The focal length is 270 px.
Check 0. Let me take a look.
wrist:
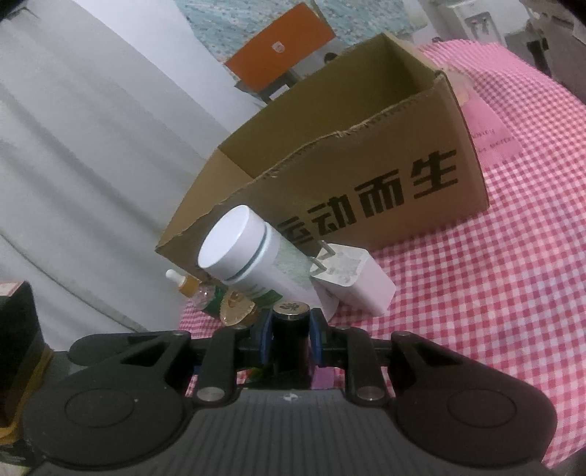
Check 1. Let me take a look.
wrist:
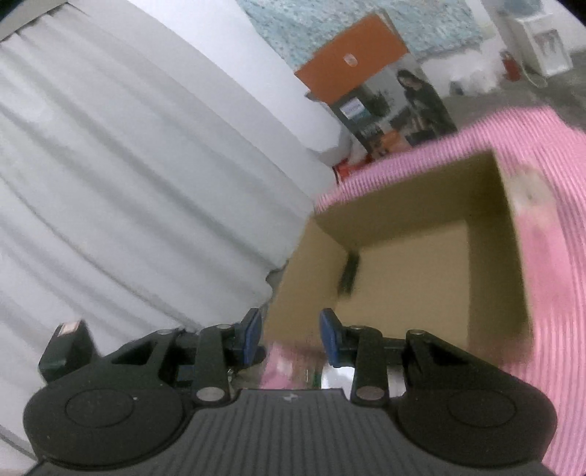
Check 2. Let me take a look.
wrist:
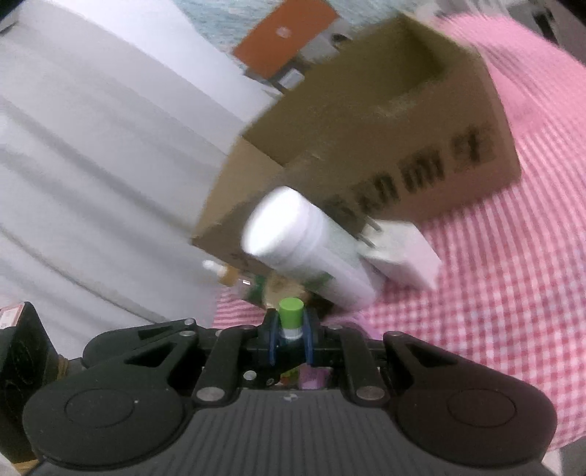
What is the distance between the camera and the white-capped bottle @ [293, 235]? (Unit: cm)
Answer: Around 15.5 cm.
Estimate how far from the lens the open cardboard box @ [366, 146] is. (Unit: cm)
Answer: It's about 16.6 cm away.
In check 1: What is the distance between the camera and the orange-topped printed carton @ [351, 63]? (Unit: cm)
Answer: The camera is 87.5 cm from the orange-topped printed carton @ [351, 63].
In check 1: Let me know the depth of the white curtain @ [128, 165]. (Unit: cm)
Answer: I'd estimate 104.9 cm.
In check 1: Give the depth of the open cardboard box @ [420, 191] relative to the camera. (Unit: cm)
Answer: The camera is 34.0 cm from the open cardboard box @ [420, 191].
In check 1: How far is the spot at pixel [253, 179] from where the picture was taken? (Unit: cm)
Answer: 146.2 cm.
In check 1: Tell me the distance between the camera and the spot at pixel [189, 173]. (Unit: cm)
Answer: About 124.3 cm from the camera.
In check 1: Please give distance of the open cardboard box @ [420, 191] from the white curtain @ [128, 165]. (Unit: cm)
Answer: About 119.7 cm, straight-line.
